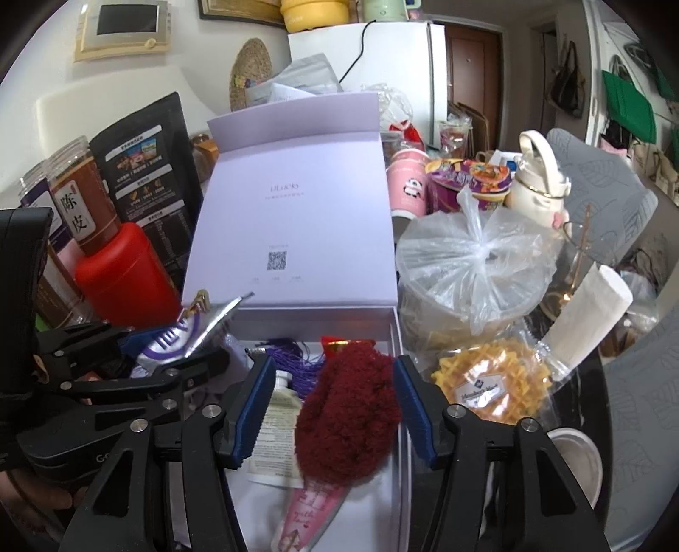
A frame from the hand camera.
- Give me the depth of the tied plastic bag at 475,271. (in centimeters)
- around 18.8 cm
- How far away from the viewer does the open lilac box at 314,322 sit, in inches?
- around 9.6 in
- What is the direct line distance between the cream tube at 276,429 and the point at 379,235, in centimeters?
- around 19.3 cm
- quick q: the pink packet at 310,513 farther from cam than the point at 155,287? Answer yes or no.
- no
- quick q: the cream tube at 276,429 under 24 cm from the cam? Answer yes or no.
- yes
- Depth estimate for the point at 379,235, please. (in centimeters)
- around 24.0 cm
